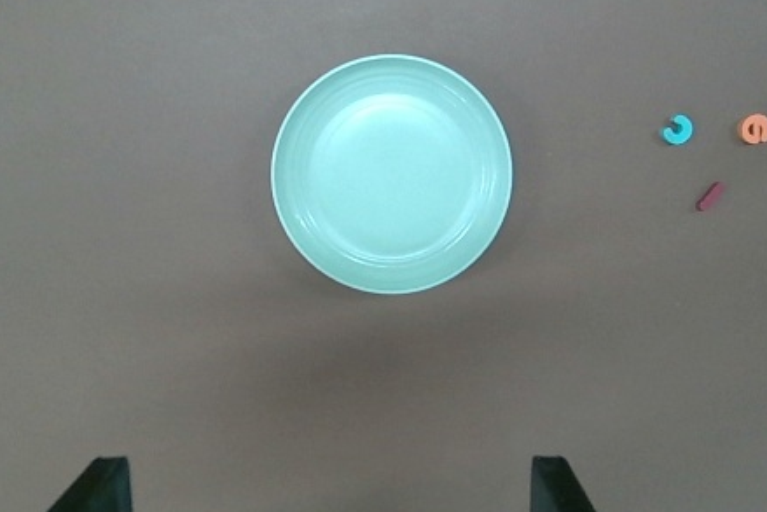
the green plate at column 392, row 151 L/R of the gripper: Right
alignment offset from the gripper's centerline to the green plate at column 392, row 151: Right 2.3 cm, up 8.0 cm
